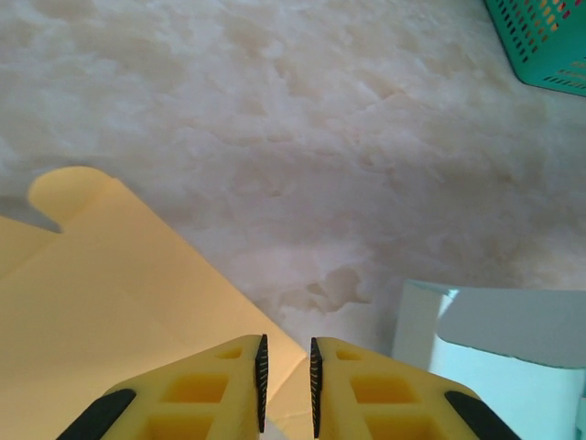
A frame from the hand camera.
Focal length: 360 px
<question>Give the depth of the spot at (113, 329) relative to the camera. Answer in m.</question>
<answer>0.180 m.</answer>
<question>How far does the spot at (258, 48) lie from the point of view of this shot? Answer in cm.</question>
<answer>29.6 cm.</answer>
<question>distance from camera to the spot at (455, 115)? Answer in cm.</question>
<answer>34.8 cm.</answer>
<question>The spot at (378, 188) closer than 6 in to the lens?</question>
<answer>No.</answer>
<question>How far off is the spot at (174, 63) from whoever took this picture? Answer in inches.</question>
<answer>10.4 in.</answer>
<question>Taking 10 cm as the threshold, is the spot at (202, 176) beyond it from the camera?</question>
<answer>Yes.</answer>
